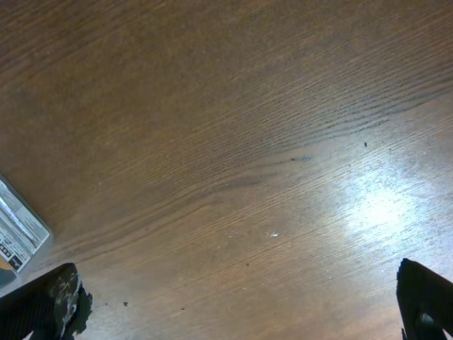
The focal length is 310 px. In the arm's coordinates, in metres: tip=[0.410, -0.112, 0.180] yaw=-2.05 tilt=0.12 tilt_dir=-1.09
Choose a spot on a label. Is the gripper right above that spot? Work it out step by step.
Label: at (0, 220)
Spot straight below the gripper: (214, 139)
Gap right in the image ~ -0.170 m
Gap up in the image ~ -0.053 m
Image right, in the arm's axes = (cos(yaw), sin(yaw)) = (cos(-2.05), sin(-2.05)) = (-0.461, -0.887)
Image up, in the arm's axes = (-sin(yaw), cos(yaw)) = (0.887, -0.461)
Move = gap right * image right + gap up * image up = -0.170 * (-0.461, -0.887) + (-0.053) * (0.887, -0.461) = (0.031, 0.175) m
Goal = tip + move = (0.410, -0.112) + (0.031, 0.175) = (0.441, 0.063) m
Distance to move = sqrt(0.031**2 + 0.175**2) = 0.178 m
Lined up (within 0.02 m)? 0.178 >= 0.02, so no
